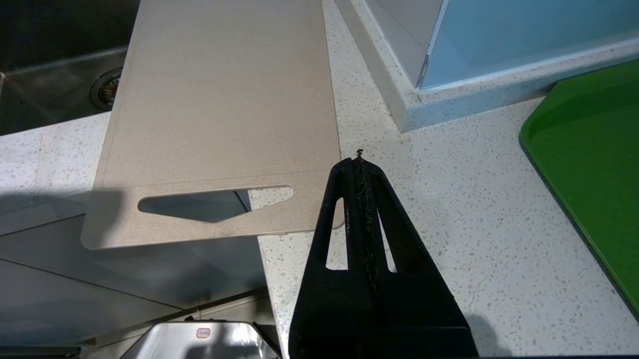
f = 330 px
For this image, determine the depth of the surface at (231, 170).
About 33.5 centimetres.

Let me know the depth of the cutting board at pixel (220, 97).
About 37.6 centimetres.

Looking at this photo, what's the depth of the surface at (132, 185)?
About 33.2 centimetres.

